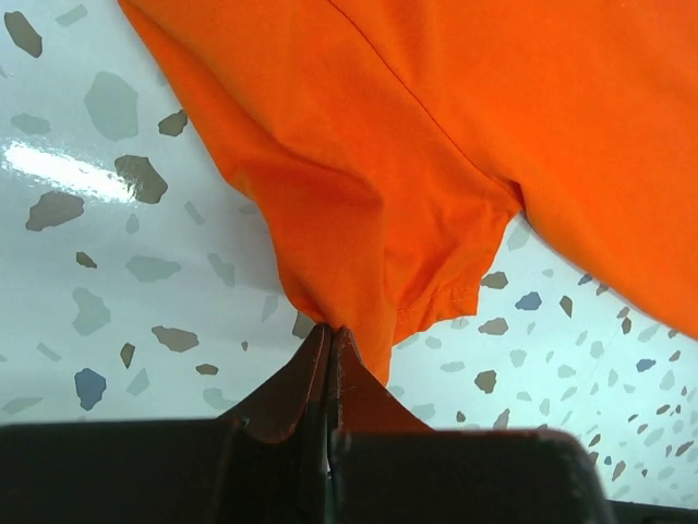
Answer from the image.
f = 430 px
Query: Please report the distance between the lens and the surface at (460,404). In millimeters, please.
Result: Relative to the camera, the surface at (460,404) sits at a depth of 267 millimeters.
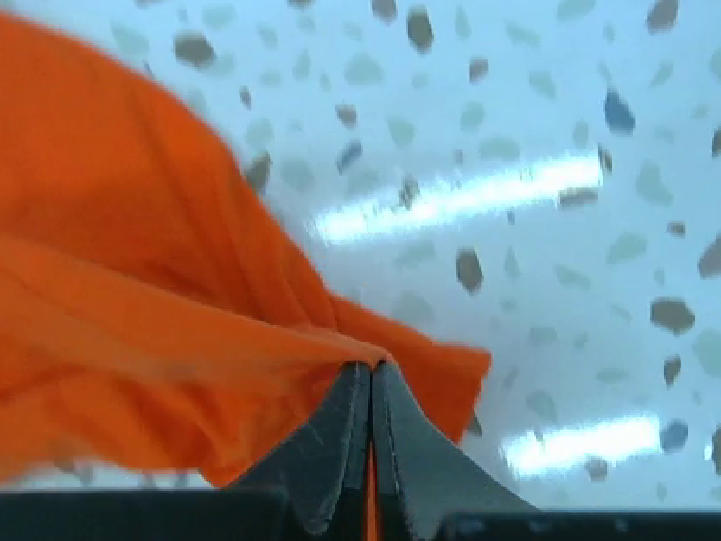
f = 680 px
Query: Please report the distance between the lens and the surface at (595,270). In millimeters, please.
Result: Relative to the camera, the surface at (595,270) sits at a depth of 322 millimeters.
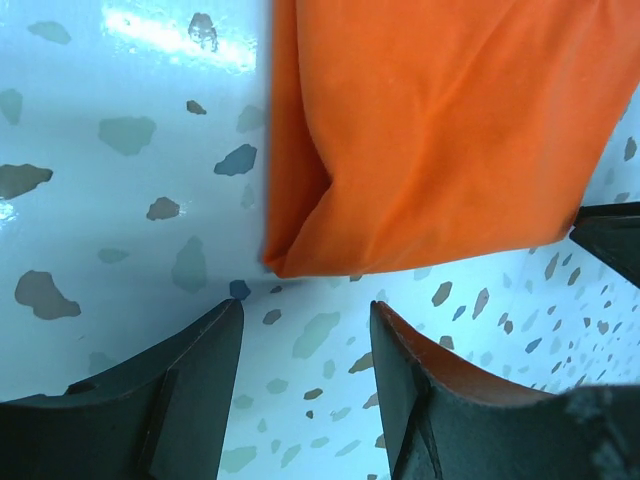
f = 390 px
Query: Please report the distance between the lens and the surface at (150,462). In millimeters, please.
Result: Relative to the camera, the surface at (150,462) sits at a depth of 68 millimeters.
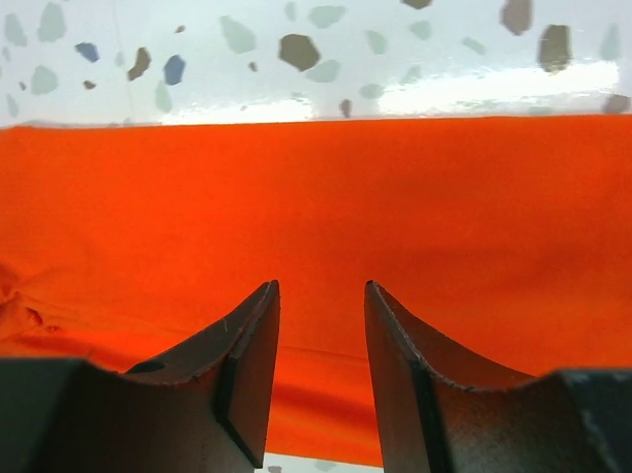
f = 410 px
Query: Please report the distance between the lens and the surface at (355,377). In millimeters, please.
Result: Relative to the camera, the surface at (355,377) sits at a depth of 227 millimeters.
